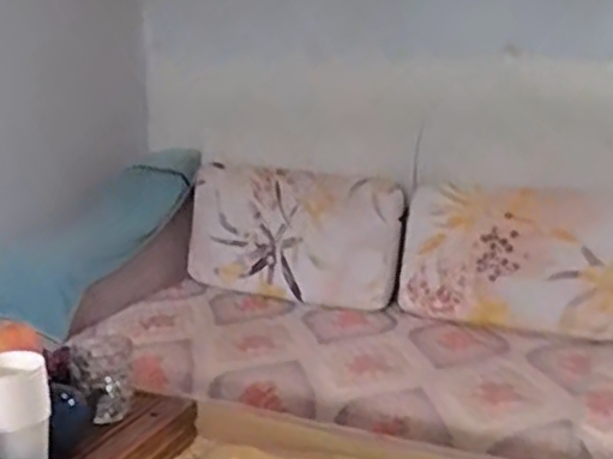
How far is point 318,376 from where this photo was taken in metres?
1.45

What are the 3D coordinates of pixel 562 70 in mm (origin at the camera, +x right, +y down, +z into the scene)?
(588, -367, 1790)

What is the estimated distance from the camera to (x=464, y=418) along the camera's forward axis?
134.7cm

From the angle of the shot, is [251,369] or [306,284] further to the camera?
[306,284]

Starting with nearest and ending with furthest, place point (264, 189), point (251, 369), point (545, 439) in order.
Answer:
point (545, 439) → point (251, 369) → point (264, 189)

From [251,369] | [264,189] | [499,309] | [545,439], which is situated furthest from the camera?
[264,189]

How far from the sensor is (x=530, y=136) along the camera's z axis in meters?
1.81

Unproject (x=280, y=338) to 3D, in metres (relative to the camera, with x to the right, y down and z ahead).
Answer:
(-0.056, 0.232, 1.629)

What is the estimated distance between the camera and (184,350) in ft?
5.19

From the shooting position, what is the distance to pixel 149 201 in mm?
1924

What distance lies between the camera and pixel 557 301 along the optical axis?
167.8cm

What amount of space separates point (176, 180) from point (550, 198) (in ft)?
3.02

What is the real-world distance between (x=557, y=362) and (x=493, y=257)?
0.905ft

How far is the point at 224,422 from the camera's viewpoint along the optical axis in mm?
1090

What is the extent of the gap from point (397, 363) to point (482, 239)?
0.35 meters

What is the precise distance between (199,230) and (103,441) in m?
1.11

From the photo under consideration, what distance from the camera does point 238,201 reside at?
1.94m

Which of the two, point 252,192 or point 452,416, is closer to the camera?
point 452,416

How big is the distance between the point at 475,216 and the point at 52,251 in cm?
95.9

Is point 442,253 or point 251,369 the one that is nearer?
point 251,369

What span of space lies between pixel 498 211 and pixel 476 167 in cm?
15.5

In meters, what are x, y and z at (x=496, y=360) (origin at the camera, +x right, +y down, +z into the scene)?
(0.389, 0.268, 1.571)

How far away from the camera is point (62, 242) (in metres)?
1.76
